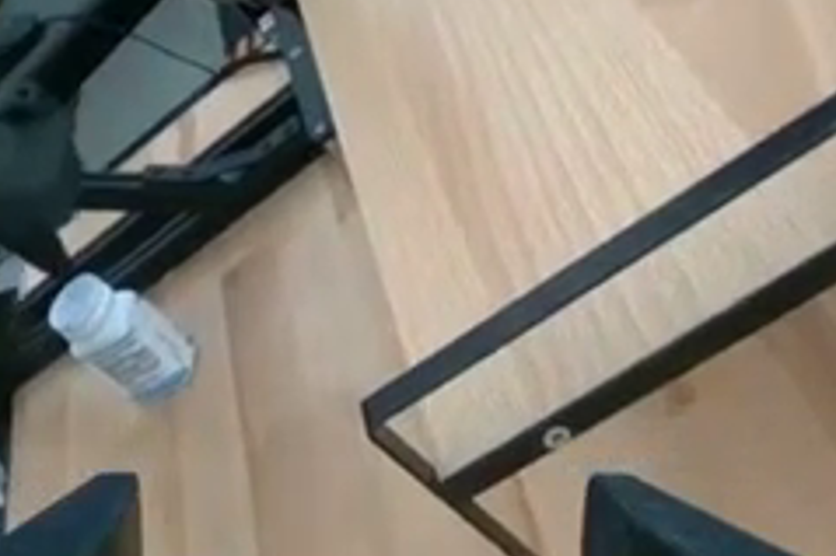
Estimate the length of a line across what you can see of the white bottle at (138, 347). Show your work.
Real size: about 9.5 cm
Edges: (59, 292), (188, 383)
Apparent size = sqrt((188 - 59)^2 + (383 - 292)^2) = 158 px
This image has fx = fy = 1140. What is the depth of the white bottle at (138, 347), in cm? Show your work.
Depth = focal length * real size / apparent size = 1140 * 9.5 / 158 = 68.5 cm
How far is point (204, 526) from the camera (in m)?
0.609
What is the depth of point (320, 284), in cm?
66.6
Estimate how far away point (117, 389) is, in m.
0.749
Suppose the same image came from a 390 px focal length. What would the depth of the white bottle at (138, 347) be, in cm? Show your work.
Depth = focal length * real size / apparent size = 390 * 9.5 / 158 = 23.4 cm
